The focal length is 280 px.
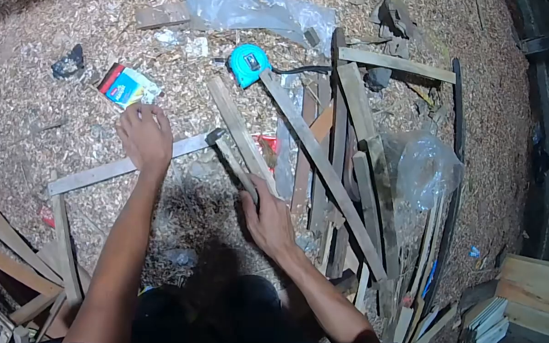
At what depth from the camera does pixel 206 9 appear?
1.644ft

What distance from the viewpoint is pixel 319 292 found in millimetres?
411

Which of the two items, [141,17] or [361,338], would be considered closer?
[361,338]

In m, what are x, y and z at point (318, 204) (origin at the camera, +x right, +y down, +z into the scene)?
(0.096, 0.071, 0.598)

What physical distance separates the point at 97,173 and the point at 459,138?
94.2 centimetres

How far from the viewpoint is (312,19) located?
57.6 centimetres

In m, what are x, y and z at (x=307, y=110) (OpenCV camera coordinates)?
(0.071, -0.123, 0.576)

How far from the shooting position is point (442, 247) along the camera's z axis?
2.460 ft

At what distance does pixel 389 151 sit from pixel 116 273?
541 millimetres

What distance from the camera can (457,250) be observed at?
0.81 meters

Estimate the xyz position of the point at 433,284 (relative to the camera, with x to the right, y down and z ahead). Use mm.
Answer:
(526, 369, 751)

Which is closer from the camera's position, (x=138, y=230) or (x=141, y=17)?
(x=138, y=230)

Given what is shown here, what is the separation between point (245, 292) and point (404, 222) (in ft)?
1.43

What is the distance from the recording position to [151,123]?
457 millimetres

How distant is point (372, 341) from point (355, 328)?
5.1 centimetres

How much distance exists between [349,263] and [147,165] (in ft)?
1.66

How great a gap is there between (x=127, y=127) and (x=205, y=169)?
0.557 feet

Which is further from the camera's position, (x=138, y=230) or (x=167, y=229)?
(x=167, y=229)

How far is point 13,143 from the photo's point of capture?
39.5 cm

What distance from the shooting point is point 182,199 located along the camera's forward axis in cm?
52.7

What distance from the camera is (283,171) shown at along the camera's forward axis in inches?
22.89
